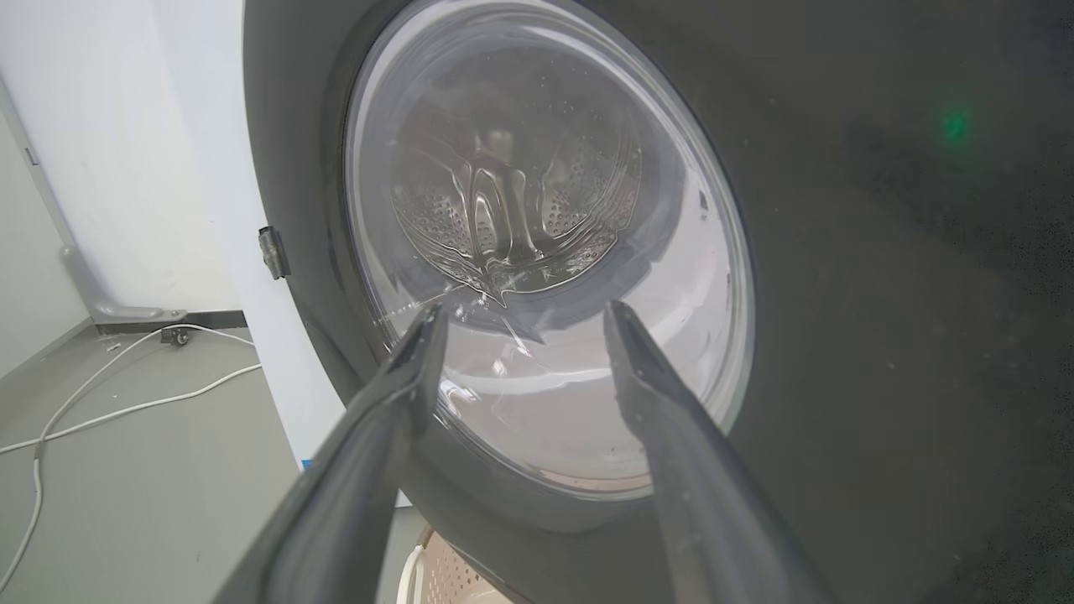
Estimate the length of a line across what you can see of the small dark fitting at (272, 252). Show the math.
True span ~ 4.8 cm
Endpoints: (265, 226), (280, 278)
Span in the image = sqrt((280 - 265)**2 + (278 - 226)**2) = 54 px
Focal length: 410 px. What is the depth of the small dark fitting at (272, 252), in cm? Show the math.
Distance = focal length * true span / span in the image = 410 * 4.8 / 54 = 36.4 cm
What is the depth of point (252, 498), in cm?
64.6
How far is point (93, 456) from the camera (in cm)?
70.5
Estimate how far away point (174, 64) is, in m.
0.32
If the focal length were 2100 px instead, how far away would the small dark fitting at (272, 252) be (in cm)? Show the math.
Distance = focal length * true span / span in the image = 2100 * 4.8 / 54 = 186.7 cm
